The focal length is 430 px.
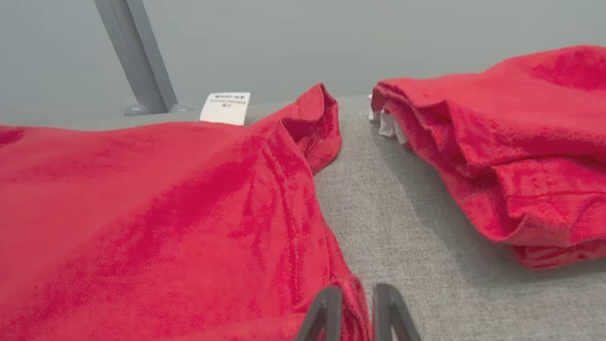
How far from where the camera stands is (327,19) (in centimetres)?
54.1

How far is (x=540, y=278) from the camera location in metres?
0.141

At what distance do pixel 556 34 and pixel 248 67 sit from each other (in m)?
0.371

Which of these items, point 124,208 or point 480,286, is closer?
point 480,286

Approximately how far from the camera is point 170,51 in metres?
0.580

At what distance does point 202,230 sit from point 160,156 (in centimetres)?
6.6

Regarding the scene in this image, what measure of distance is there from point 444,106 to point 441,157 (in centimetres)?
2.3

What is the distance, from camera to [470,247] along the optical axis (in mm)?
157

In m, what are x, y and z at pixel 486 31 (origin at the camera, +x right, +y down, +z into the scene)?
(0.215, -0.162, 0.526)

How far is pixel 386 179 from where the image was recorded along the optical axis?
20.3 cm

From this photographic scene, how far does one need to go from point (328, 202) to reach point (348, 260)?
38mm

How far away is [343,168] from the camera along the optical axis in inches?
8.58

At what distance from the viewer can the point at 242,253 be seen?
0.513 feet

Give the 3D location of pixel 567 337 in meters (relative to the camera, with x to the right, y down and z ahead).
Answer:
(0.083, 0.051, 0.120)

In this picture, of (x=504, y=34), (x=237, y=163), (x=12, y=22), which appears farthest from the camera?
(x=12, y=22)

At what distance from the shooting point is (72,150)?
231 mm

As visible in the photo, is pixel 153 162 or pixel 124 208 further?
pixel 153 162

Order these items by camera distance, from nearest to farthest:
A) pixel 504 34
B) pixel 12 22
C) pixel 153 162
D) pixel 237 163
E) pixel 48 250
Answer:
pixel 48 250 < pixel 237 163 < pixel 153 162 < pixel 504 34 < pixel 12 22

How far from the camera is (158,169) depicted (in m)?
0.212

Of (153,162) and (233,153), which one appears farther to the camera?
(153,162)

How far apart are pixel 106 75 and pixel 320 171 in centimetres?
48.5

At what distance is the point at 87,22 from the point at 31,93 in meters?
0.137

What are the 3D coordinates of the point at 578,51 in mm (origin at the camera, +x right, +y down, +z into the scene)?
(134, -59, 211)
